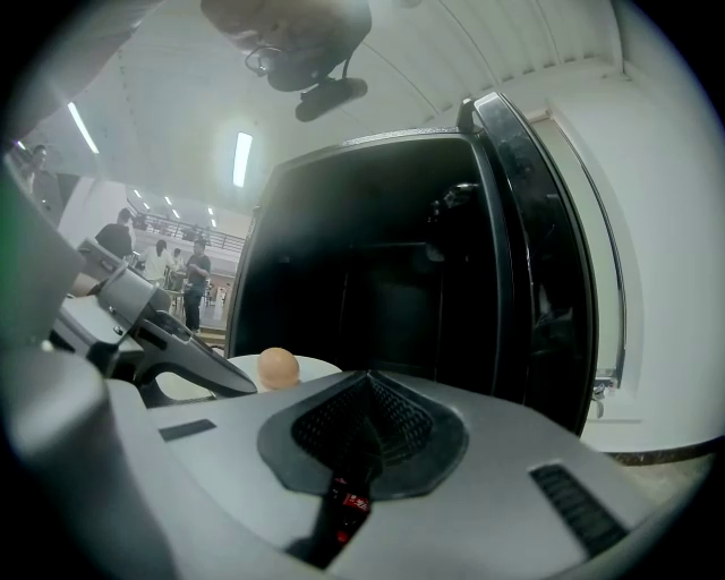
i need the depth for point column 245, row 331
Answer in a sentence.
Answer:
It's about 221mm away.
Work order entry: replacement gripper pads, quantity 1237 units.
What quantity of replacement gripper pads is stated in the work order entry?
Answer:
The stated quantity is 1237 units.
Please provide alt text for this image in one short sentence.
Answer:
A wide-angle gripper view shows a brown, egg-like object in front of a large black appliance-like unit.
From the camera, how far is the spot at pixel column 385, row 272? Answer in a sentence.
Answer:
That's 471mm.
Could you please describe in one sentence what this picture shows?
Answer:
Through a fisheye lens, a grey gripper is seen near a rounded brown object on a pale surface, with a large glossy black unit ahead, people standing in the background at left, and part of a person's face with a head-worn device at the top.
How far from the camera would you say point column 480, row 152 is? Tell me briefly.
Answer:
Close to 151mm.
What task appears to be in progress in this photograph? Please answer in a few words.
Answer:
Handling an egg-like object with a gripper.
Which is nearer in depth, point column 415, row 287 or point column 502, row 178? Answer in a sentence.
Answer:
It looks like point column 502, row 178 is nearer.
